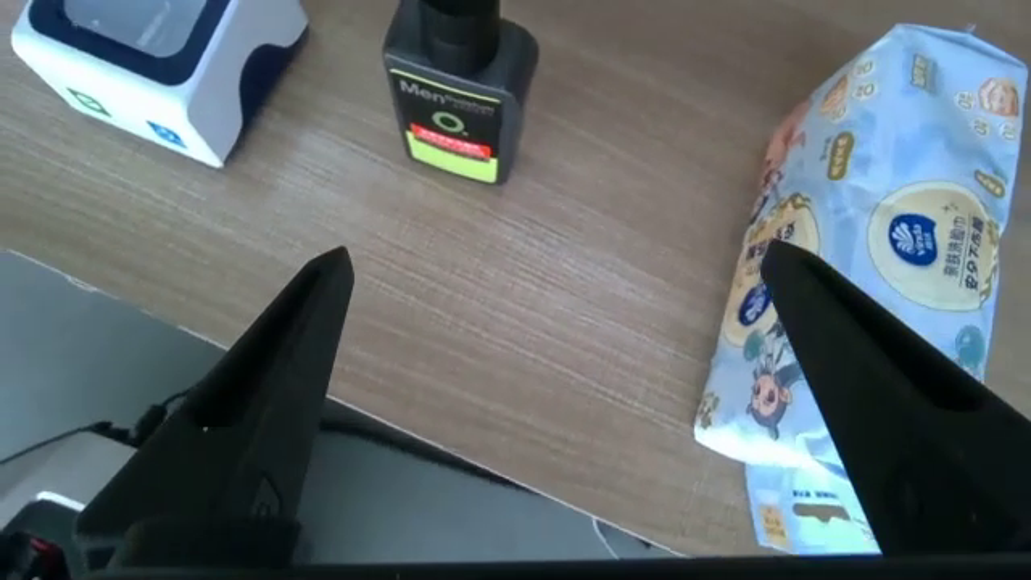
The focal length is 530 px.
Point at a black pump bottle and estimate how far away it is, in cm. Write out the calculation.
Pixel: (456, 105)
Endpoints: (383, 66), (526, 99)
Apparent size = √((526 - 383)² + (99 - 66)²) = 147 px
Real size ≈ 6.5 cm
Distance from the camera = focal length × real size / apparent size = 530 × 6.5 / 147 = 23.4 cm
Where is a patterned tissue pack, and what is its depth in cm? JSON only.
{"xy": [878, 276], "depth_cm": 22.5}
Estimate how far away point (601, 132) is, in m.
0.33
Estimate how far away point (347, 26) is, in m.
0.33
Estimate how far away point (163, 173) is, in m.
0.30
